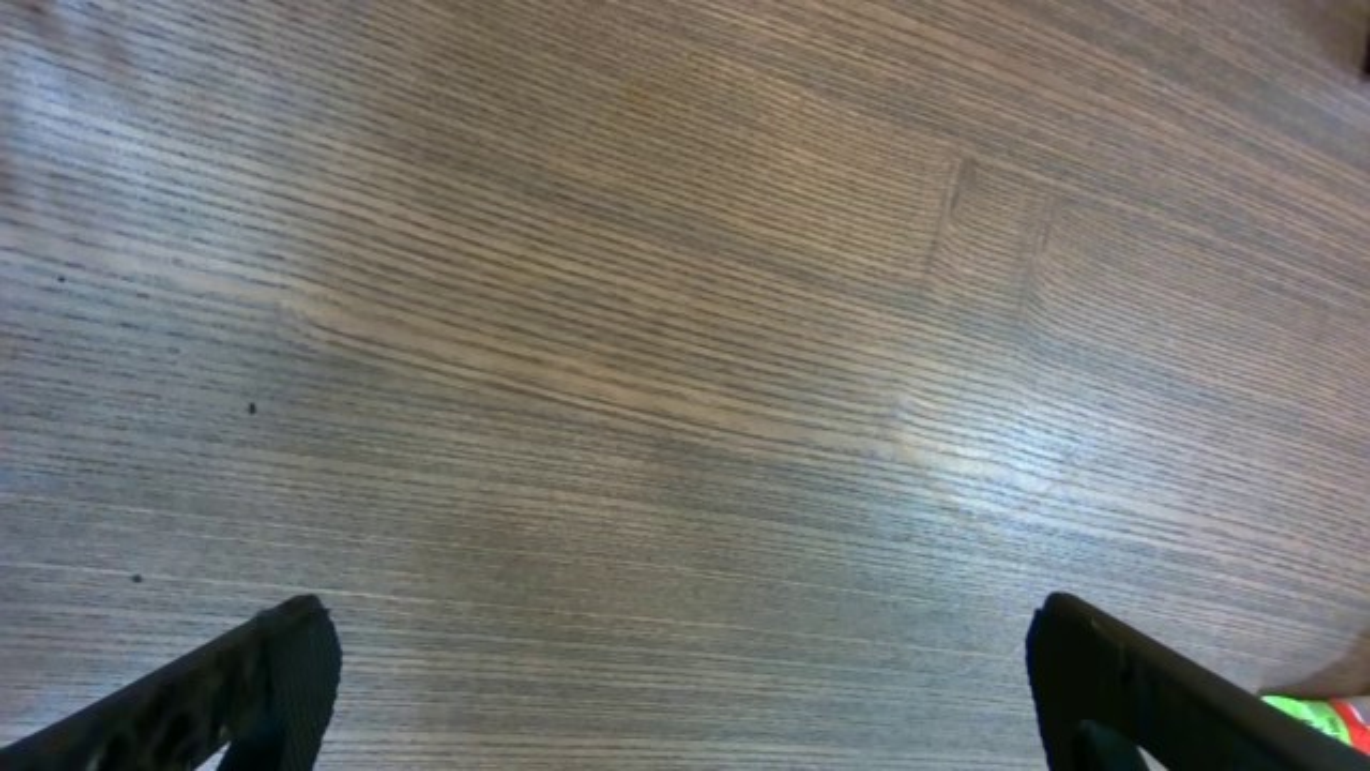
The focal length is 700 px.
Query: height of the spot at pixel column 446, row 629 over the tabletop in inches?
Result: 0.0
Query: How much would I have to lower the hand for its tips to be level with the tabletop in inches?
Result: 3.6
